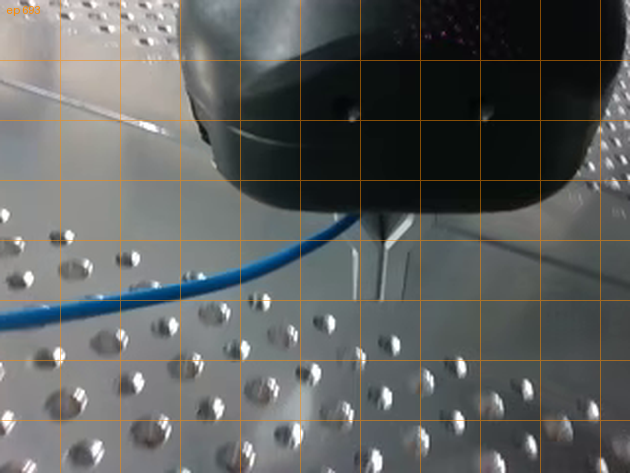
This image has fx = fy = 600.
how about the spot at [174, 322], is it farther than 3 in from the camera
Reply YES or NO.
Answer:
YES
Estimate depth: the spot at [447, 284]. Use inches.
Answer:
7.8 in
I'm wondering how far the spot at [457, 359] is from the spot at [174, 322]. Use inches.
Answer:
3.2 in
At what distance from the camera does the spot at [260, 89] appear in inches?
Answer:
3.1 in
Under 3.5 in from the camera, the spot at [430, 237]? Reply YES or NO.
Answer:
NO
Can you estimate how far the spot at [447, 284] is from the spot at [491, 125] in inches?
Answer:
4.9 in
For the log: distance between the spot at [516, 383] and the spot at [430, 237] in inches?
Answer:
2.6 in
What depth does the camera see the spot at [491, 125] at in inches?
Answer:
3.1 in
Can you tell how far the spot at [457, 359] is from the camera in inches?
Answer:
6.8 in
